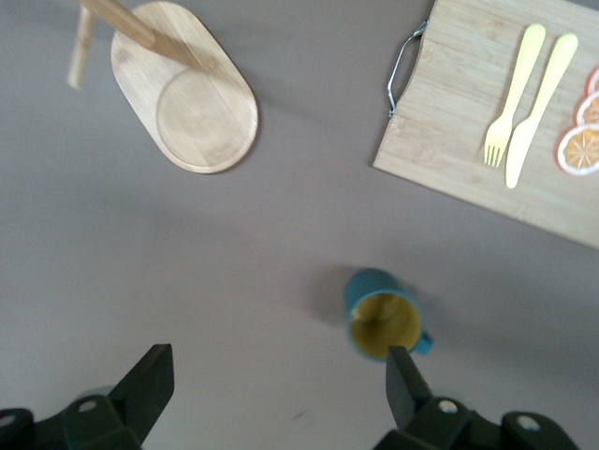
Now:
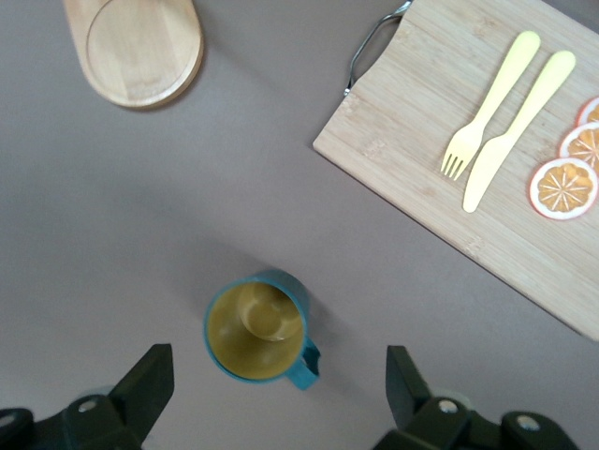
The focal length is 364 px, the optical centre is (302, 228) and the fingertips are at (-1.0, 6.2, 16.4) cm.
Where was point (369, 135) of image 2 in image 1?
[418, 146]
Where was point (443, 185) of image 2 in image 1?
[486, 171]
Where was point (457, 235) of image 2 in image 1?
[505, 207]
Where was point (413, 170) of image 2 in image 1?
[460, 165]
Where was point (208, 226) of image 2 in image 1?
[305, 250]
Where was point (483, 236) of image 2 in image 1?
[526, 203]
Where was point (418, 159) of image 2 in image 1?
[463, 156]
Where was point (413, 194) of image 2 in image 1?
[464, 185]
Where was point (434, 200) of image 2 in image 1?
[482, 185]
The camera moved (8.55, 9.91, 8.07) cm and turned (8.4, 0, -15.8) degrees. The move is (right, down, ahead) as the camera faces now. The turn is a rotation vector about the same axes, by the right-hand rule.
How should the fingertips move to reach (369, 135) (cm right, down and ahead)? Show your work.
Match in image 1: (418, 146)
Lens distortion: small
With the camera's turn undone = (418, 146) rotated by (-8.4, 0, 15.8) degrees = (427, 234)
Shift in y = 234 - 135 = 99 px
Pixels from centre = 234 - 228 = 6 px
Depth = (focal length * move down - pixels from centre * move ahead) / shift = (364 * 9.91 - 6 * 8.07) / 99 = (3607.24 - 48.42) / 99 = 3558.82 / 99 = 35.9 cm
Right of the camera = (x - centre x) * depth / focal length = (369 - 302) * 35.9 / 364 = 6.6 cm
Down from the camera = (y - centre y) * depth / focal length = (135 - 228) * 35.9 / 364 = -9.2 cm
Offset = (right, down, depth) - fingertips = (6.6, -9.2, 35.9) - (-1.0, 6.2, 16.4) = (7.6, -15.4, 19.5) cm
If I closed now, would that point be between the fingertips? no
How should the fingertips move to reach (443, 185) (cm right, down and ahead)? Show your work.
Match in image 1: (486, 171)
Lens distortion: small
With the camera's turn undone = (486, 171) rotated by (-8.4, 0, 15.8) degrees = (487, 276)
Shift in y = 276 - 185 = 91 px
Pixels from centre = 276 - 228 = 48 px
Depth = (focal length * move down - pixels from centre * move ahead) / shift = (364 * 9.91 - 48 * 8.07) / 91 = (3607.24 - 387.36) / 91 = 3219.88 / 91 = 35.4 cm
Right of the camera = (x - centre x) * depth / focal length = (443 - 302) * 35.4 / 364 = 13.7 cm
Down from the camera = (y - centre y) * depth / focal length = (185 - 228) * 35.4 / 364 = -4.2 cm
Offset = (right, down, depth) - fingertips = (13.7, -4.2, 35.4) - (-1.0, 6.2, 16.4) = (14.7, -10.4, 19.0) cm
If I closed now, would that point be between the fingertips? no
